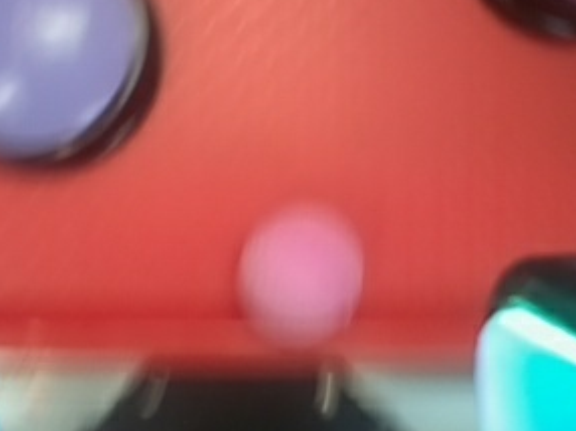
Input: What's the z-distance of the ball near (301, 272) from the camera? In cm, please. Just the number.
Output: 22.3
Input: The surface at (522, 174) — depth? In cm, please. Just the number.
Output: 25.8
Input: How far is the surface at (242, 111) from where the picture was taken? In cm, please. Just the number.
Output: 24.6
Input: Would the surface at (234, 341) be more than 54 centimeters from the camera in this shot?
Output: no
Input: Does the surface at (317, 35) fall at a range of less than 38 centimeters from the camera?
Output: yes
